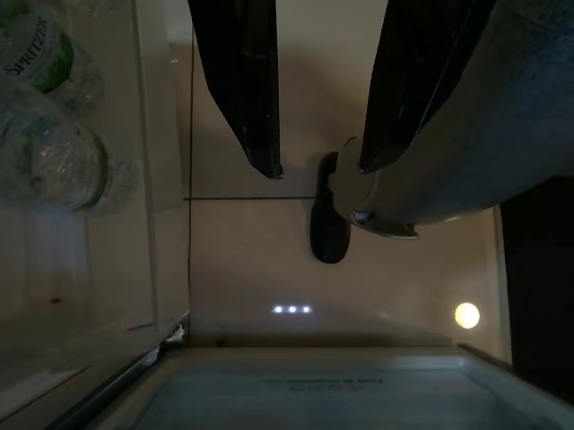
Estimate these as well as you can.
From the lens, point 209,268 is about 23.8 in away.
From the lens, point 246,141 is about 3.5 in away.
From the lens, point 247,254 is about 24.0 in away.
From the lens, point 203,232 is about 23.7 in away.
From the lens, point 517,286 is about 25.8 in away.
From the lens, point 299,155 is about 25.0 in away.
